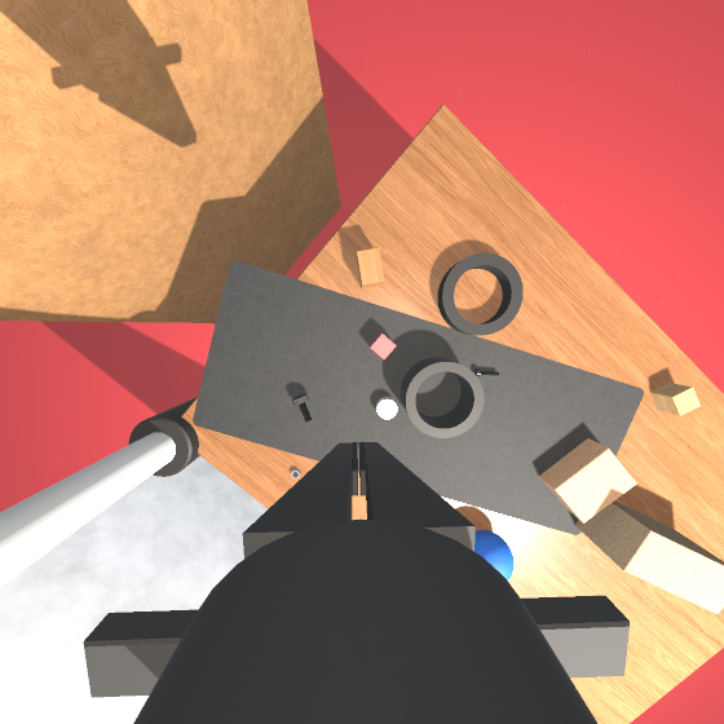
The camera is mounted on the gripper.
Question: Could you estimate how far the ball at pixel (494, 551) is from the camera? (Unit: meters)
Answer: about 0.381 m

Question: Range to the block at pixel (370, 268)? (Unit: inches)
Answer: about 13.5 in

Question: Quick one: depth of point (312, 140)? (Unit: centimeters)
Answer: about 64.0 cm

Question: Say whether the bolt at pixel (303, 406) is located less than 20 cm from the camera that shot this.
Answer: nope

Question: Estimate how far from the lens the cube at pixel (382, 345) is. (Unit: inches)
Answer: about 14.6 in

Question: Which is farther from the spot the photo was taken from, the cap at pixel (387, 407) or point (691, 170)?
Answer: point (691, 170)

